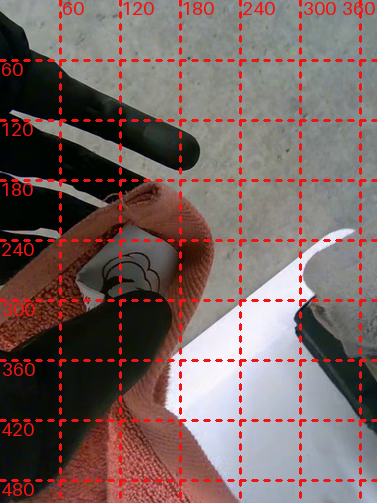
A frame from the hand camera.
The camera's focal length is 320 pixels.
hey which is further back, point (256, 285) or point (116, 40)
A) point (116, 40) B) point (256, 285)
B)
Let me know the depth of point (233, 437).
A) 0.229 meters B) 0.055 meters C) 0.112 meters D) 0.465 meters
D)
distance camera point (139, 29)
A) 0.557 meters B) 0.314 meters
A)
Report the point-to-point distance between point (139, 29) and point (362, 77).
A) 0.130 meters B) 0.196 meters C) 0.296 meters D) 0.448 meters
D)
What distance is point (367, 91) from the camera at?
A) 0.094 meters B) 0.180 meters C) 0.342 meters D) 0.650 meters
D)
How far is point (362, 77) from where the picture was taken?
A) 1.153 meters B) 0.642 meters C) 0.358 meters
B)
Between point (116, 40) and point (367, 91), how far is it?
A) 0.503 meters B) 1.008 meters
A)
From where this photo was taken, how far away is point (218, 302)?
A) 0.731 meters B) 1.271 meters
A)
